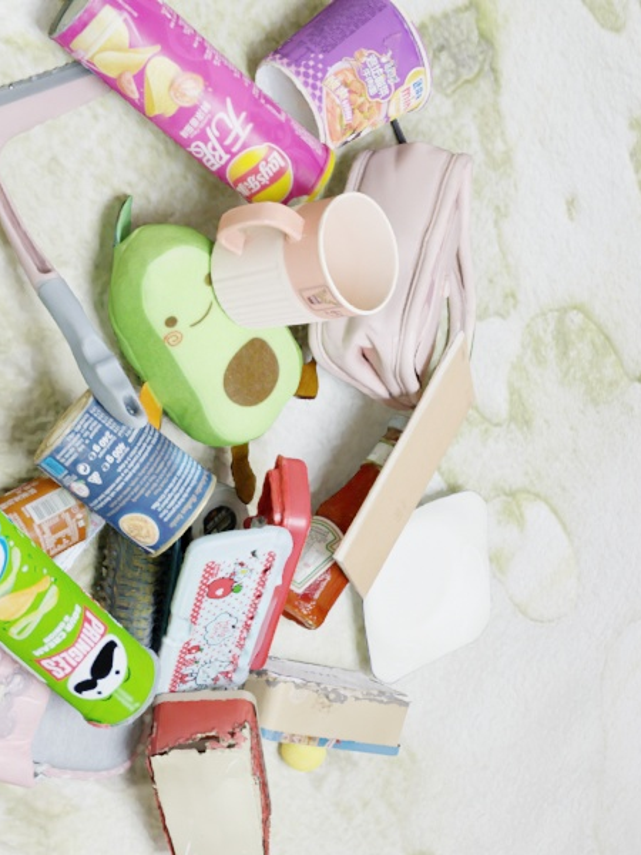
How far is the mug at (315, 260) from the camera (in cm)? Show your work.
Edge pixels: (210, 260), (398, 260)
Physical span: about 13.0 cm
Apparent span = 398 - 210 = 188 px
Focal length: about 1310 px
Distance from the camera = focal length * physical span / apparent span = 1310 * 13.0 / 188 = 90.6 cm
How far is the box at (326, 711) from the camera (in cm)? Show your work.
Edge pixels: (243, 687), (406, 715)
Physical span: about 14.6 cm
Apparent span = sqrt((406 - 243)^2 + (715 - 687)^2) = 165 px
Distance from the camera = focal length * physical span / apparent span = 1310 * 14.6 / 165 = 115.9 cm
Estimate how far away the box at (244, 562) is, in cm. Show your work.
Edge pixels: (279, 457), (203, 690)
Physical span: about 19.0 cm
Apparent span = sqrt((279 - 203)^2 + (690 - 457)^2) = 245 px
Distance from the camera = focal length * physical span / apparent span = 1310 * 19.0 / 245 = 101.6 cm
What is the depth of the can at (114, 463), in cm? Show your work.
Edge pixels: (59, 419), (192, 523)
Physical span: about 11.9 cm
Apparent span = sqrt((192 - 59)^2 + (523 - 419)^2) = 169 px
Distance from the camera = focal length * physical span / apparent span = 1310 * 11.9 / 169 = 92.2 cm
